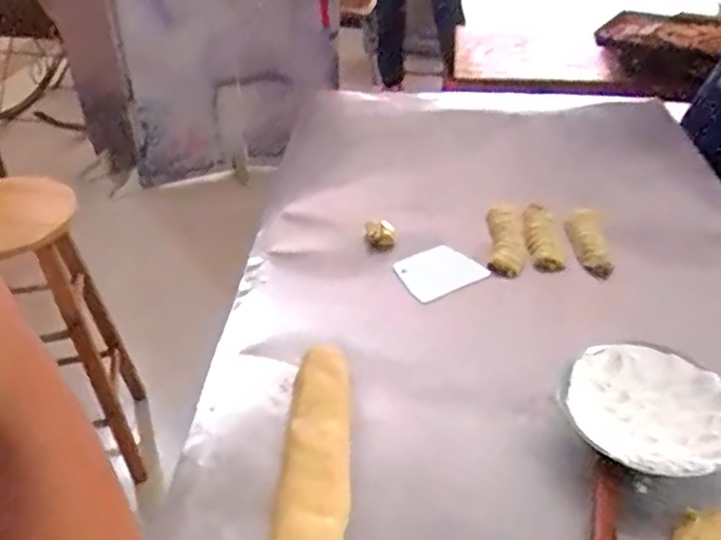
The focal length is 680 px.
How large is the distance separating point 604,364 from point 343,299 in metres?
0.368

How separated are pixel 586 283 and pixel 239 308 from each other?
1.741ft

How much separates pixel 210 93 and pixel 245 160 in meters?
0.299

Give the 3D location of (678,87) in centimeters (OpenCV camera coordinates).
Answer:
(120.9, -69.7, 260.8)

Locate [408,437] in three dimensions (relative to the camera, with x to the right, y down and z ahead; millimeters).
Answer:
(54, 191, 778)

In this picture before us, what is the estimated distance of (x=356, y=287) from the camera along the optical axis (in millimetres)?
1023

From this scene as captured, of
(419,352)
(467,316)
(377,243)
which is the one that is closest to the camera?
(419,352)

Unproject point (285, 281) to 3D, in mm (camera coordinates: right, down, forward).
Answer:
(-111, 17, 1008)

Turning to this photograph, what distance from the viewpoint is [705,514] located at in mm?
667

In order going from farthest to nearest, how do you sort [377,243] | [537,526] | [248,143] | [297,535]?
[248,143] → [377,243] → [537,526] → [297,535]

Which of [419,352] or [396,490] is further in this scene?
[419,352]

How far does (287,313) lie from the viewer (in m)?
0.948

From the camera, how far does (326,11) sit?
2353 millimetres

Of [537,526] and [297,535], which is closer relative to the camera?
[297,535]

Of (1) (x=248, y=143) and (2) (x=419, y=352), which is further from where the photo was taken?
(1) (x=248, y=143)

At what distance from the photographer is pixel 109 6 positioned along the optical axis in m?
2.306

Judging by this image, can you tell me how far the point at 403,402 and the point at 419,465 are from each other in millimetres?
81

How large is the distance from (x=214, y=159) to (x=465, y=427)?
7.172ft

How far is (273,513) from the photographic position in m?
0.659

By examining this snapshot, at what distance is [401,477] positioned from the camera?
0.743 metres

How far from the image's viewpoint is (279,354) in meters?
0.855

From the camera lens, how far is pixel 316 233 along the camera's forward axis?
109.1 cm

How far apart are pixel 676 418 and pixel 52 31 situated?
256.2cm
